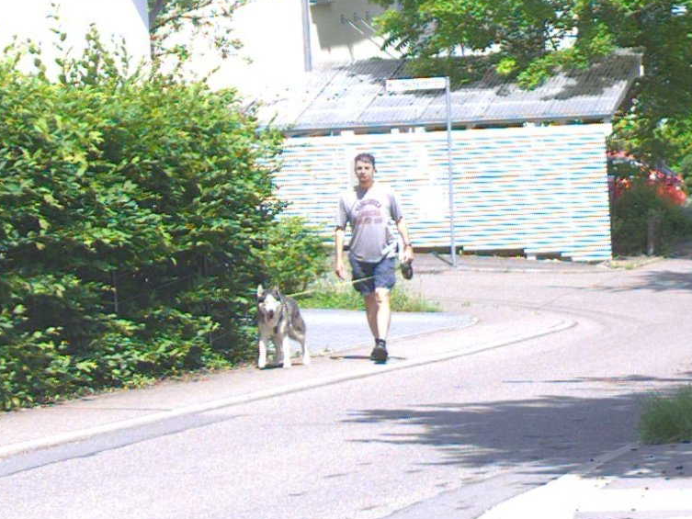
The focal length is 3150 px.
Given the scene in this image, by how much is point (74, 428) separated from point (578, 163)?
28.6 meters

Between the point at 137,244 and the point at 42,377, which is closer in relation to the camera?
the point at 42,377

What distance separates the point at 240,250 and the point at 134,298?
2.37 m

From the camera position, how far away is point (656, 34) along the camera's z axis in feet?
159

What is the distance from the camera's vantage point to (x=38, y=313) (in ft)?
68.4

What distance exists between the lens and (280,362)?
2715 cm

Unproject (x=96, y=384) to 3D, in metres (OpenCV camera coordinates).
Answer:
(-1.80, 0.90, 22.76)

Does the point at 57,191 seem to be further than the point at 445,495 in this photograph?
Yes

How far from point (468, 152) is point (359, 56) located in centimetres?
591

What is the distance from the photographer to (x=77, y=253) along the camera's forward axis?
2245cm

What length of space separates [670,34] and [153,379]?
2977 centimetres

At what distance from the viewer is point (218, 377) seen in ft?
81.4

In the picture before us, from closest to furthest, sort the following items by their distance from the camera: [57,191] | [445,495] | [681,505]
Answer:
1. [681,505]
2. [445,495]
3. [57,191]

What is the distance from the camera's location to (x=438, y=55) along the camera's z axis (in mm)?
51503

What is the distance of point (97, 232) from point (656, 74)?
91.2ft

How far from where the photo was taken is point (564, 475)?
15.7 metres

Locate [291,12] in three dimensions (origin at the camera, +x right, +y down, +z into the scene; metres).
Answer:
(-0.88, -4.01, 51.24)

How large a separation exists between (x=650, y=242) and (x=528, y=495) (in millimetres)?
37270

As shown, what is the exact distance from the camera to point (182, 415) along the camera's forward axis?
20210mm

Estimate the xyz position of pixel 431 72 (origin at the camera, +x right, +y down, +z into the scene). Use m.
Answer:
(1.38, -2.99, 50.58)

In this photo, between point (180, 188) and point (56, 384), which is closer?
point (56, 384)

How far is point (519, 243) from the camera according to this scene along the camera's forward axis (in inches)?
1876

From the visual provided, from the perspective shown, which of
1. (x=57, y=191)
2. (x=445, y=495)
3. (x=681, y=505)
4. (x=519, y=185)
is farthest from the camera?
(x=519, y=185)
